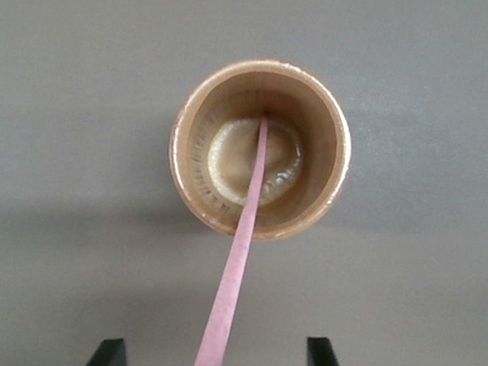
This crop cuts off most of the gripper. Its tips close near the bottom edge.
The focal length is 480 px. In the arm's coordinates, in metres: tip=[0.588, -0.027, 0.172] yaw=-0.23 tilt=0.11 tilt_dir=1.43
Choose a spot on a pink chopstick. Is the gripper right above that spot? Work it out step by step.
Pink chopstick: at (233, 269)
Spot straight below the gripper: (215, 359)
Offset right in the picture: about 0.005 m
Offset up in the picture: about 0.026 m
Picture right, in the arm's axes = (cos(yaw), sin(yaw)) = (cos(-0.23), sin(-0.23)) = (0.974, -0.228)
Picture up, in the arm's axes = (-sin(yaw), cos(yaw)) = (0.228, 0.974)
Move = offset right * picture right + offset up * picture up = 0.005 * (0.974, -0.228) + 0.026 * (0.228, 0.974) = (0.011, 0.024) m
Goal = tip + move = (0.588, -0.027) + (0.011, 0.024) = (0.599, -0.003) m
Distance to move = sqrt(0.011^2 + 0.024^2) = 0.026 m
Lined up (within 0.02 m)? 0.026 >= 0.02, so no
